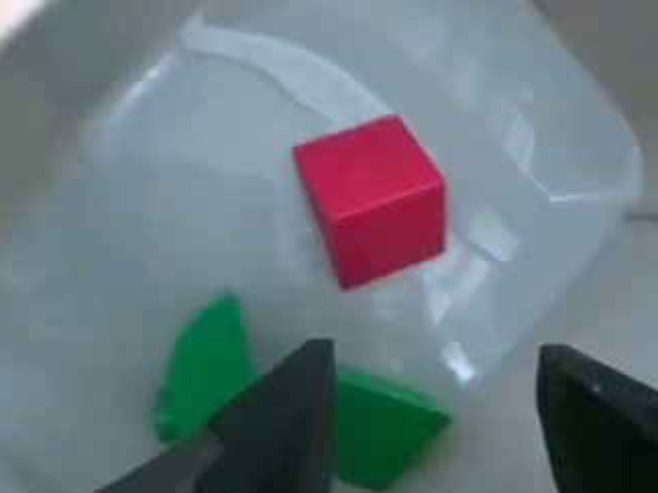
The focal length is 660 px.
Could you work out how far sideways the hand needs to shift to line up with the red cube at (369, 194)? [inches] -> From here, 0.5 in to the left.
